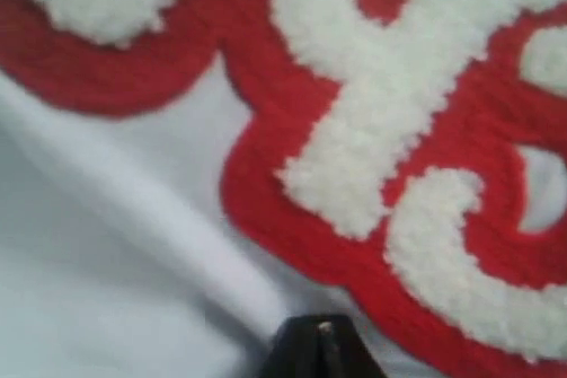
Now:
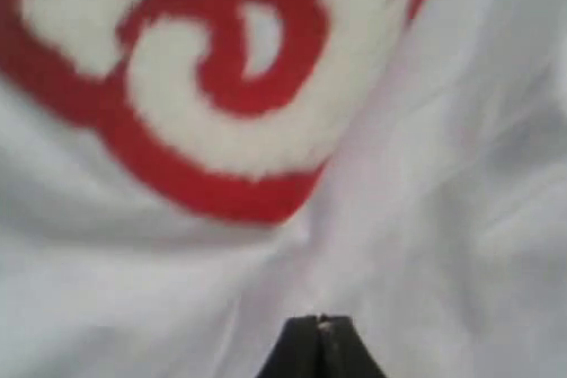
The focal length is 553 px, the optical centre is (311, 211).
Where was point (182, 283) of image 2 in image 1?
out of view
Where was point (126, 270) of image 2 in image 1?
out of view
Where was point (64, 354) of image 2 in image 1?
out of view
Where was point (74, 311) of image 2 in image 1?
out of view
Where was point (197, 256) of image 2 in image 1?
out of view
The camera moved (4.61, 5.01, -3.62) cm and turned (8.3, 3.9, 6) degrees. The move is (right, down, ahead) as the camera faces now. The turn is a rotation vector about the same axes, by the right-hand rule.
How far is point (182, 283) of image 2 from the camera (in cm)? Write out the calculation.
Same point in image 1: out of view, so can't triangulate
Depth ≈ 17.3 cm
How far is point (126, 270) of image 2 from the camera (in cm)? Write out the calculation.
Same point in image 1: out of view, so can't triangulate
Depth ≈ 17.0 cm
